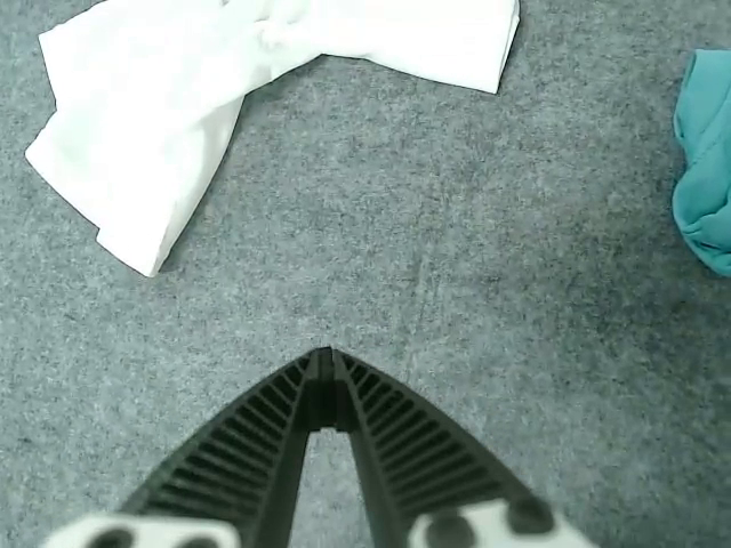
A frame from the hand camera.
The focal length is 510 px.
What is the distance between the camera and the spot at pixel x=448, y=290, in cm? 28.9
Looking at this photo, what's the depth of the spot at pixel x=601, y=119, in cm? 28.9
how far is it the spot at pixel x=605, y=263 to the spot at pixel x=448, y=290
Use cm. 8.4
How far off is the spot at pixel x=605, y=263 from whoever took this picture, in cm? 27.5
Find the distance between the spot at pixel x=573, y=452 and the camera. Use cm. 26.2
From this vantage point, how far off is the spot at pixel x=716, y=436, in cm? 25.1
